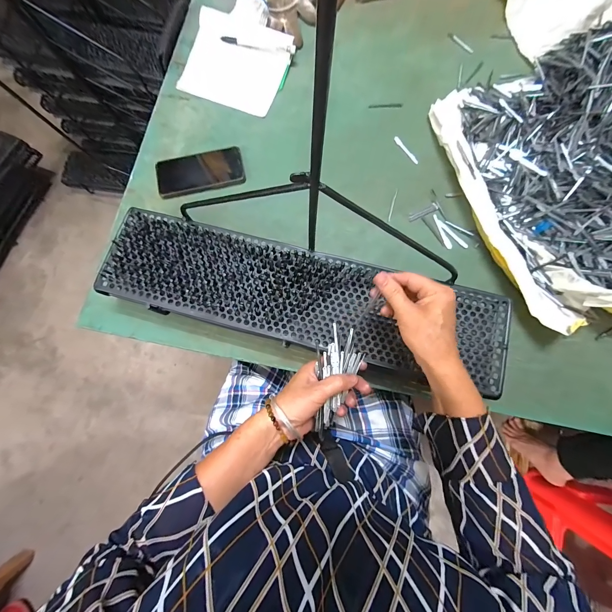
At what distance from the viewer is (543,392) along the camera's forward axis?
416 millimetres

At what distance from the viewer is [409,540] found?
0.262 m

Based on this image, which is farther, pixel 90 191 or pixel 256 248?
pixel 90 191

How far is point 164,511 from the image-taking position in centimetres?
29.3

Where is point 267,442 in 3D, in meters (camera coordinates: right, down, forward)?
(-0.045, 0.159, 0.318)

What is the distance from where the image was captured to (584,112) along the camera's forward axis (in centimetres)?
46.8

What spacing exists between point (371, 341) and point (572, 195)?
438mm

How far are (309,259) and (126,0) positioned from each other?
3.837ft

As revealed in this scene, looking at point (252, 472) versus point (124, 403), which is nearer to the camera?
point (252, 472)

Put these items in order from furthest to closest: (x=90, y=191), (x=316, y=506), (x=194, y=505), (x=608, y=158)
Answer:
(x=90, y=191) > (x=608, y=158) > (x=194, y=505) > (x=316, y=506)

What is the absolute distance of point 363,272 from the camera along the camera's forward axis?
40.7 cm

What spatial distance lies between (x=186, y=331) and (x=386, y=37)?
0.724 meters

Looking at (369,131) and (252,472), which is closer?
(252,472)

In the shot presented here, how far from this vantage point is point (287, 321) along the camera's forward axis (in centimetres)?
39.9

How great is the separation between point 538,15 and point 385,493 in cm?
94.4

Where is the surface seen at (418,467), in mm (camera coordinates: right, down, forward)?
(181, 259, 440)

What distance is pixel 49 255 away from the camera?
1148 mm

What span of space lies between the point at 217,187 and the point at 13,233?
120.4 cm

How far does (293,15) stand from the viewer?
59.3 cm

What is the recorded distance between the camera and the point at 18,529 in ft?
3.329

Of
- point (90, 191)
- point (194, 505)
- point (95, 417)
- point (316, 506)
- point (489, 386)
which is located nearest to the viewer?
point (316, 506)

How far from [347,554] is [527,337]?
42.8 cm

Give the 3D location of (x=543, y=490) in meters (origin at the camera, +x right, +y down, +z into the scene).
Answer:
(0.776, 0.603, 0.893)
